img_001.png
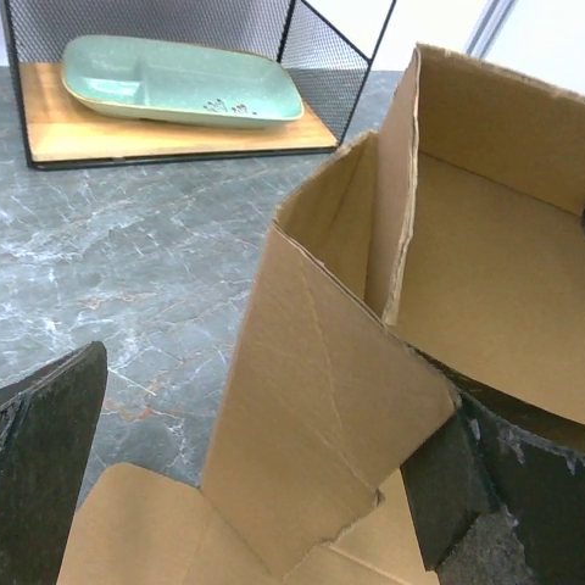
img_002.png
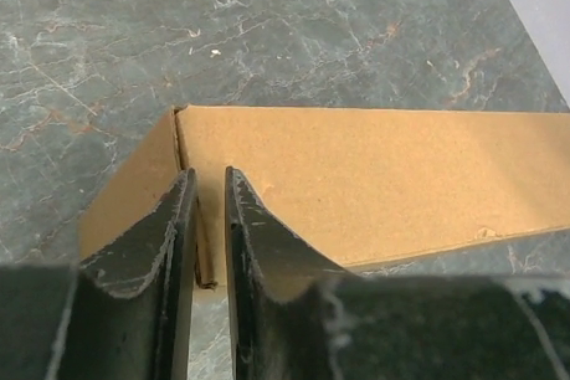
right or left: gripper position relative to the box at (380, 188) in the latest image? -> left
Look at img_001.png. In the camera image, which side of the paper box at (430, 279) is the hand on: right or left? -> left
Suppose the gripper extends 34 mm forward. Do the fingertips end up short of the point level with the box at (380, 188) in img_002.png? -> no
